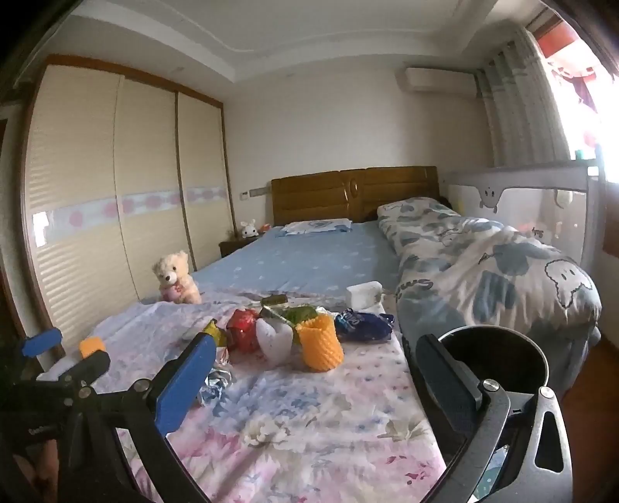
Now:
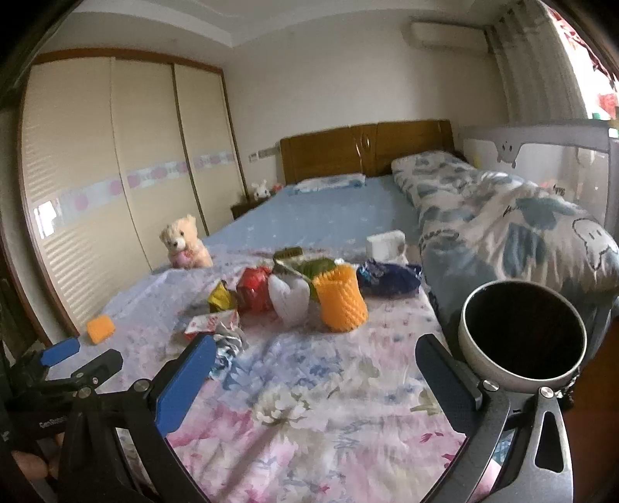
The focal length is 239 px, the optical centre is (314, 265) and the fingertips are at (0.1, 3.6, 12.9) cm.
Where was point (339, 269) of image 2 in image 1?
[320, 318]
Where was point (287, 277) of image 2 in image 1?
[273, 321]
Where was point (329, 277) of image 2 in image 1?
[310, 324]
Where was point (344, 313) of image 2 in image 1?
[322, 356]
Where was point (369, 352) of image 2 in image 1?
[343, 390]
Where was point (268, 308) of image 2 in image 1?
[255, 348]
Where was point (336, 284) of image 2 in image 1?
[316, 331]
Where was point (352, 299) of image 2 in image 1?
[329, 344]
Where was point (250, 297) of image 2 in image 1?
[239, 337]
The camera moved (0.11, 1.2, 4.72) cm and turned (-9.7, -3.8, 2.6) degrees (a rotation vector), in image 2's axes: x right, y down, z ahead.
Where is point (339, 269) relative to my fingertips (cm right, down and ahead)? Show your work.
In image 1: (320, 318)
Lens distortion: small
With the camera's turn undone = (320, 318) rotated by (9.7, 3.8, -2.6) degrees = (337, 276)
Disparity in y = 276 - 269 = 7 px, too small to triangulate
Depth ~ 31.0 cm
Right of the camera = (x - centre x) * depth / focal length = (339 - 314) * 31.0 / 239 = 3.2 cm
Down from the camera = (y - centre y) * depth / focal length = (269 - 265) * 31.0 / 239 = 0.5 cm
From the fingertips = (right, down, depth) - fingertips = (3.2, 0.5, 31.0) - (0.1, 3.6, 12.9) = (3.1, -3.1, 18.1) cm
If I closed now, would that point be between the fingertips? no
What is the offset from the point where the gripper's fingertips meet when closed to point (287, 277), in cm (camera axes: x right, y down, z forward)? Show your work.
In image 1: (273, 321)
Lens distortion: small
With the camera's turn undone = (273, 321) rotated by (9.7, 3.8, -2.6) degrees = (292, 281)
Disparity in x = 292 - 287 = 5 px, too small to triangulate
Depth ~ 37.1 cm
Right of the camera = (x - centre x) * depth / focal length = (287 - 314) * 37.1 / 239 = -4.2 cm
Down from the camera = (y - centre y) * depth / focal length = (277 - 265) * 37.1 / 239 = 1.9 cm
From the fingertips = (right, down, depth) - fingertips = (-4.2, 1.9, 37.1) - (0.1, 3.6, 12.9) = (-4.3, -1.7, 24.2) cm
If I closed now, would that point be between the fingertips? no
